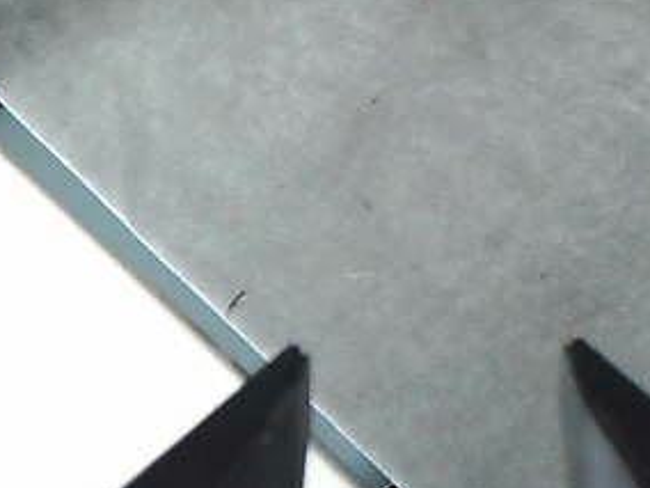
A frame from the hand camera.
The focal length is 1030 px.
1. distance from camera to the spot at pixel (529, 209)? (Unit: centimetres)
34.3 centimetres
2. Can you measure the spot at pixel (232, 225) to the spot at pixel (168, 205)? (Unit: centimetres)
3.5 centimetres
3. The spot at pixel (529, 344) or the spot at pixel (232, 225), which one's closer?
The spot at pixel (529, 344)
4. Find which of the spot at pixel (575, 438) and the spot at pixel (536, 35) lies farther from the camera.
The spot at pixel (536, 35)
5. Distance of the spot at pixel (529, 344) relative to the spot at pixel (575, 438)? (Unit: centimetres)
22.2 centimetres
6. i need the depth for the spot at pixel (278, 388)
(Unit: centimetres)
11.2 centimetres
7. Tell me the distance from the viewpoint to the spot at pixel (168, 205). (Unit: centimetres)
42.4 centimetres
